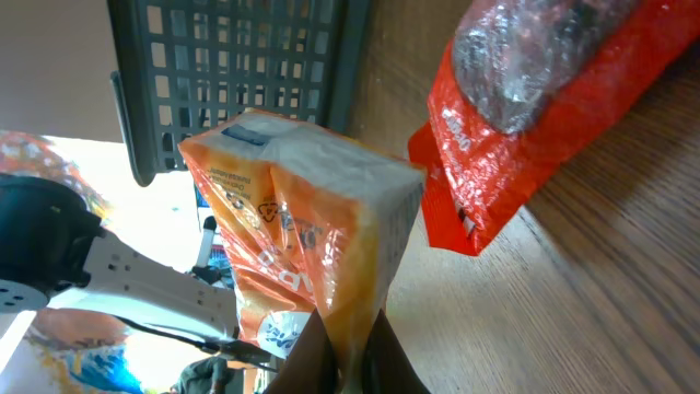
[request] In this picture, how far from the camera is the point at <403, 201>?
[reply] Around 78 millimetres.
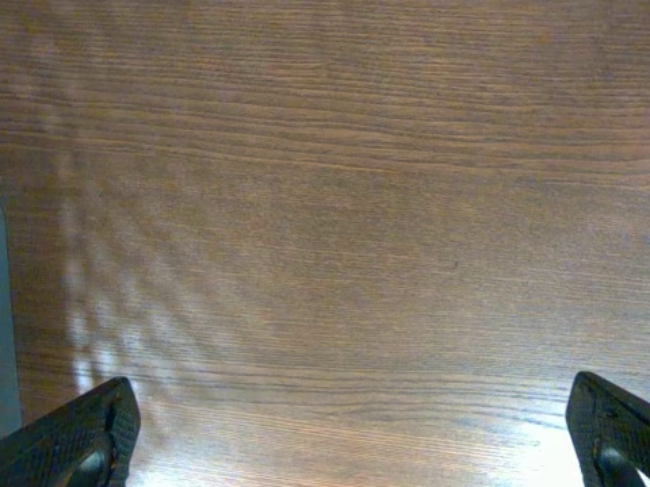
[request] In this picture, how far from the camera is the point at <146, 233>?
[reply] Around 307 millimetres.
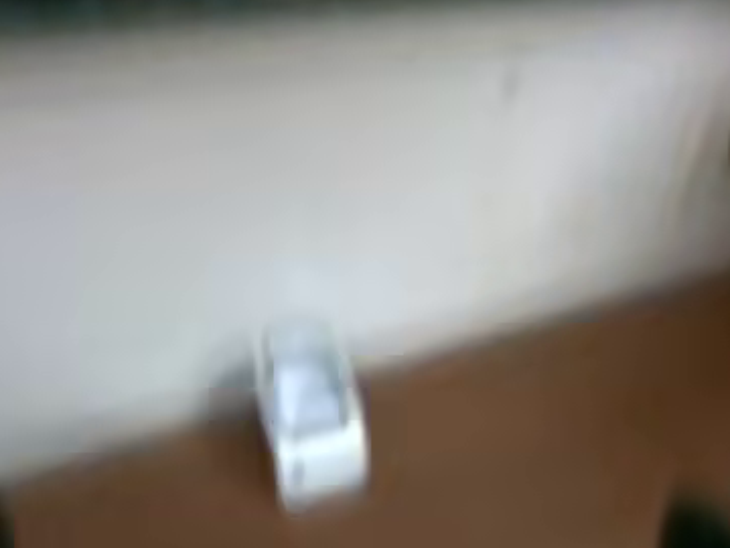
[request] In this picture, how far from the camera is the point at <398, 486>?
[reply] Around 666 millimetres.
